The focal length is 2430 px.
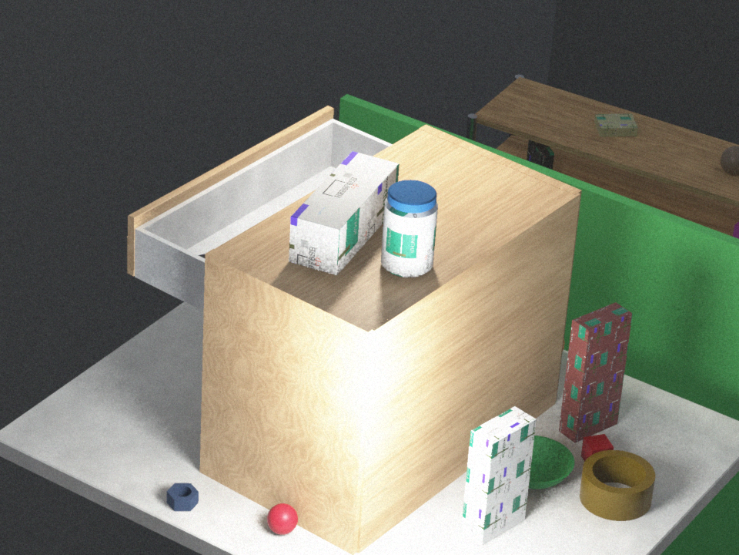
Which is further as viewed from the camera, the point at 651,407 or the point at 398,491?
the point at 651,407

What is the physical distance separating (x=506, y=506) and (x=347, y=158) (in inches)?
20.85

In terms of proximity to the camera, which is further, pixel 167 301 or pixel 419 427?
pixel 167 301

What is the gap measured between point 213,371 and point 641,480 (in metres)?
0.634

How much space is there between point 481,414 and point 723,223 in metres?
1.487

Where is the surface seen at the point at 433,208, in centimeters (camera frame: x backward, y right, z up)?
(-320.7, 8.5, 9.1)

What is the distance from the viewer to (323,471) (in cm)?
329.3

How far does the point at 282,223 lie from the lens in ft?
10.970

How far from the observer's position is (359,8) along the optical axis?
6773 millimetres

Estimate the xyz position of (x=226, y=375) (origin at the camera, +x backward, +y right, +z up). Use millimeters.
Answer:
(-3340, -196, -135)

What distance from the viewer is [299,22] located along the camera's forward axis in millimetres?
6679

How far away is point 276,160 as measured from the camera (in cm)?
358.8

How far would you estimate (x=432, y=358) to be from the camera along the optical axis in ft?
10.784

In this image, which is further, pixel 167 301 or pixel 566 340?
pixel 167 301

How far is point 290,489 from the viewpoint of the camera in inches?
131.98

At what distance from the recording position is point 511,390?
351.9cm

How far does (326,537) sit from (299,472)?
0.100 m
